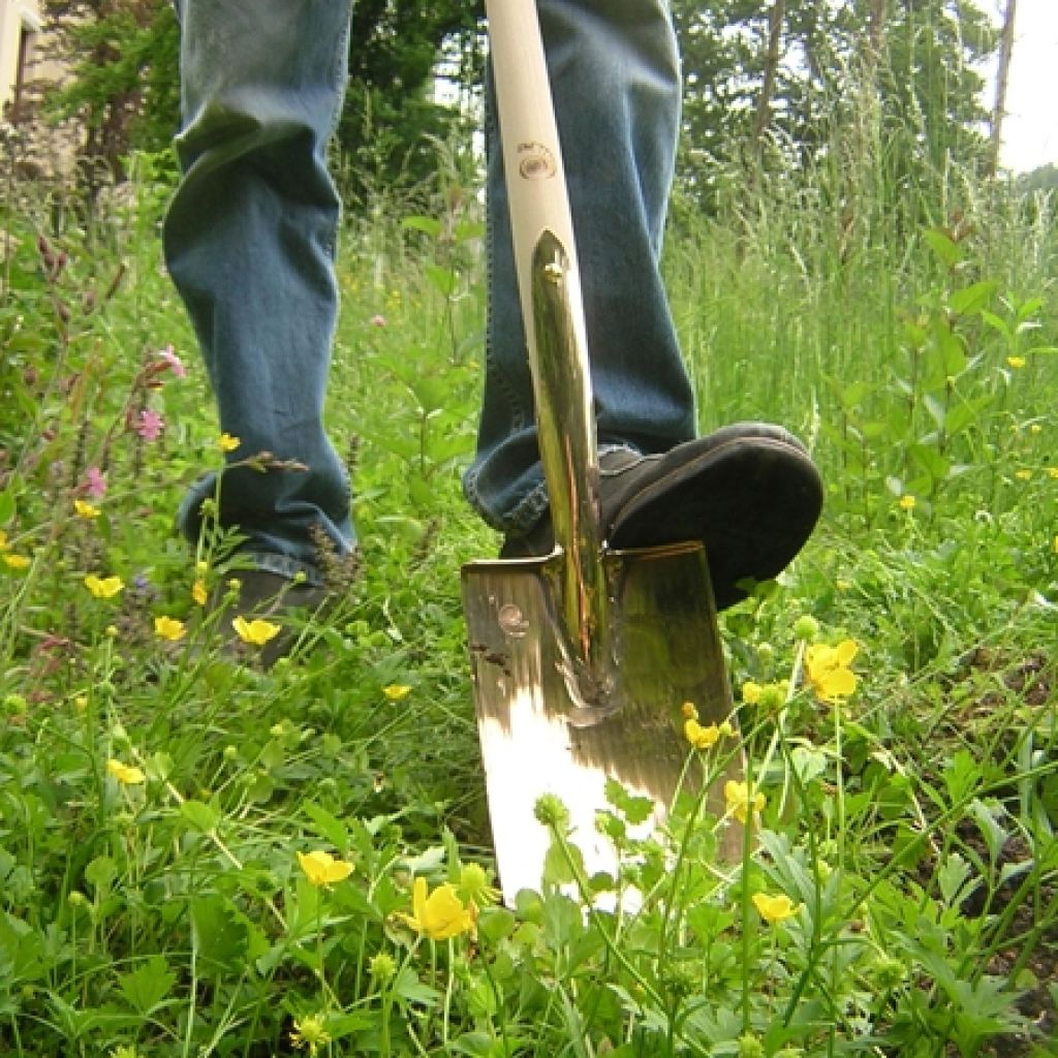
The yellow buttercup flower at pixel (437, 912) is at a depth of 1.04 meters.
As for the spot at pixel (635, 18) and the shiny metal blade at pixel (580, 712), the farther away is the spot at pixel (635, 18).
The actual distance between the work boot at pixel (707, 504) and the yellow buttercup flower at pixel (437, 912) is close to 0.53 meters.
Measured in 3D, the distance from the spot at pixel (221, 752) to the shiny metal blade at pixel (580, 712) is 0.23 meters.
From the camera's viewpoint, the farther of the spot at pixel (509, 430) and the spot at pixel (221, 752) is the spot at pixel (509, 430).
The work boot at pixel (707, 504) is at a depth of 1.50 meters.
